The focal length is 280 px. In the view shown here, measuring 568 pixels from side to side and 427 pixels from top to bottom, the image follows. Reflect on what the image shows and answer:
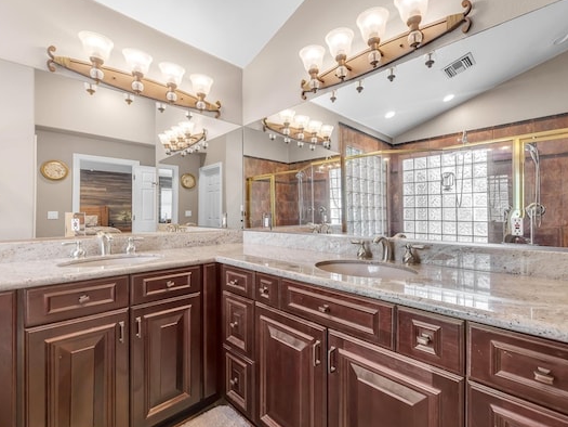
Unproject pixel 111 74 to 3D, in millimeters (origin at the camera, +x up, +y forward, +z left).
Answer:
(1002, 2139, 1227)

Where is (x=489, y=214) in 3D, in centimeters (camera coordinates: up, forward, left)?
(0, 131, -102)

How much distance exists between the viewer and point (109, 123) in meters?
2.17

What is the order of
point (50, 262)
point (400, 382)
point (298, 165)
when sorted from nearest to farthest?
point (400, 382)
point (50, 262)
point (298, 165)

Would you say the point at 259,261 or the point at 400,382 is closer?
the point at 400,382

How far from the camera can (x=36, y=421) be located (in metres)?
1.30

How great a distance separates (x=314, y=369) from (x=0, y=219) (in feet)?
6.46

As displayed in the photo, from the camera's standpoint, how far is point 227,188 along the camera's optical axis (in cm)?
275

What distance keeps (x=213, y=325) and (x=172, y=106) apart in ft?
5.91

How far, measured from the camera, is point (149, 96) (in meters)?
2.33

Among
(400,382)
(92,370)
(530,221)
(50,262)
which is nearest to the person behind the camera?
(400,382)

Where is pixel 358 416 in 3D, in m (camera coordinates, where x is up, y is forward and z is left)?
(-0.81, 1.08, -0.30)

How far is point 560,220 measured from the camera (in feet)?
3.63

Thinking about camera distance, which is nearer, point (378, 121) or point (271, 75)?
point (378, 121)

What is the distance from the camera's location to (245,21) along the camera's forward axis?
2.42 m

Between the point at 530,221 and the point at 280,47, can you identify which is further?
the point at 280,47

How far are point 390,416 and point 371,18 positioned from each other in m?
2.02

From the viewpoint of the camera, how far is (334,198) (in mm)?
2070

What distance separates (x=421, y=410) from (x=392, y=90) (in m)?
1.65

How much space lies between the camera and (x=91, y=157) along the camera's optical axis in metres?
2.09

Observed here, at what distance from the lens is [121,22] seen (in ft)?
7.21

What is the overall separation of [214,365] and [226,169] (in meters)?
1.68

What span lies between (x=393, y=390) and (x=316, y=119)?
1.84 metres
